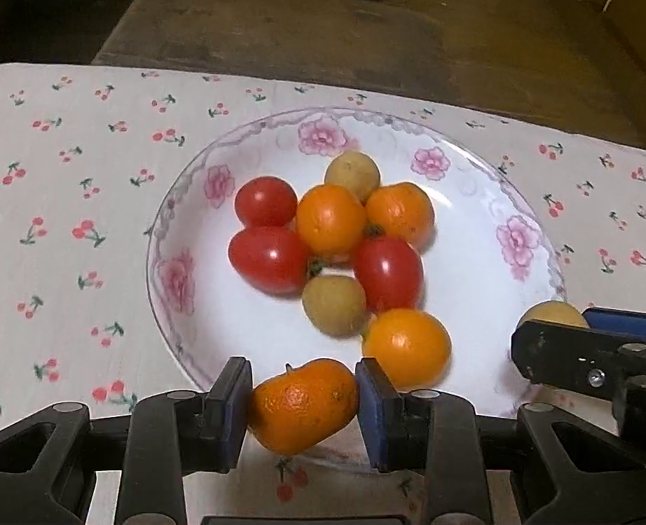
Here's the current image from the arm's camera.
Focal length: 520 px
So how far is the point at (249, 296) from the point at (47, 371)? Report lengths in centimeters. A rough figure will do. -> 10cm
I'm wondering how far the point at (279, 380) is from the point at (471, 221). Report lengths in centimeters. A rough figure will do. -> 16cm
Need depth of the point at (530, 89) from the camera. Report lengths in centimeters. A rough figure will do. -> 87cm
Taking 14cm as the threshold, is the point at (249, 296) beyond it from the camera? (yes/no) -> yes
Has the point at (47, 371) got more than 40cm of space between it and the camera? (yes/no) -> no
